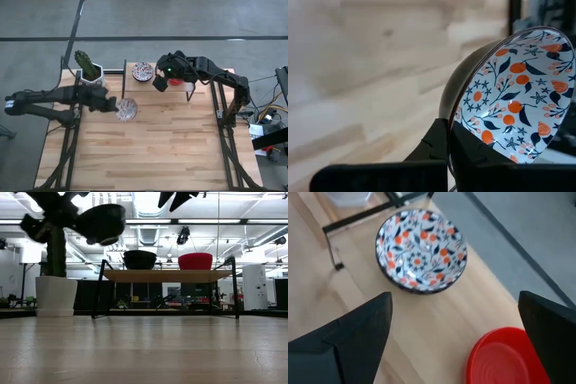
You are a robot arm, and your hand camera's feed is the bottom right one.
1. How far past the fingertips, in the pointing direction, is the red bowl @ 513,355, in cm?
13.7 cm
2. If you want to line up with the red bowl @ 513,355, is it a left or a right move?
right
